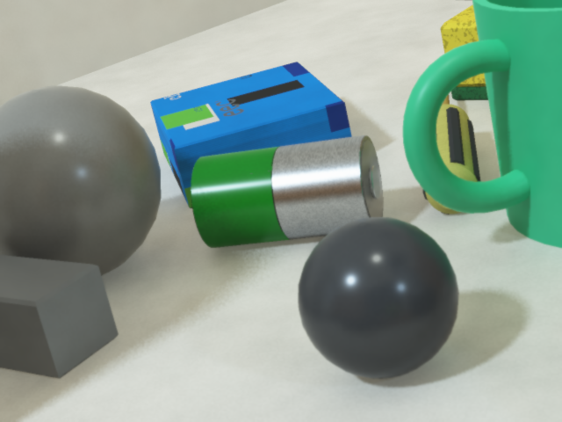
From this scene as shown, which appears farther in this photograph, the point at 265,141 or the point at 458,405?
the point at 265,141

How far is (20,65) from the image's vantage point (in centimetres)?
72.9

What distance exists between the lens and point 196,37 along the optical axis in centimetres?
78.7

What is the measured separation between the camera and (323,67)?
64.9 cm

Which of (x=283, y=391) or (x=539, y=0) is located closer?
(x=283, y=391)

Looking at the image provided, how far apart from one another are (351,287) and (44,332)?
106 millimetres

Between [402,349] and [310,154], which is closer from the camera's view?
[402,349]

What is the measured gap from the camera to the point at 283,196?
416 mm

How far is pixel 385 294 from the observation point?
1.006 feet

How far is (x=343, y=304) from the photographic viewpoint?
30.9cm

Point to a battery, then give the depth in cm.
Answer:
(285, 191), 41.6 cm

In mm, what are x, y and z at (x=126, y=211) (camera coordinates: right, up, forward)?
(-52, 0, 414)

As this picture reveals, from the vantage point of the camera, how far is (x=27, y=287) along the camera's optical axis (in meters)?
0.38

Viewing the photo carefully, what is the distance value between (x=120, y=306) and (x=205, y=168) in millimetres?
57

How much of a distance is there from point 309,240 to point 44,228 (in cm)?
9.2

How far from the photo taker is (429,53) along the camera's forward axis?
629 mm

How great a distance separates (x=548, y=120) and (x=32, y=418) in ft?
0.57

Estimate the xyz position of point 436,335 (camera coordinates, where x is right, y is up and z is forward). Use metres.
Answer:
(0.040, -0.032, 0.315)

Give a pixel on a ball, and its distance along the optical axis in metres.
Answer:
[75, 178], 0.402 metres
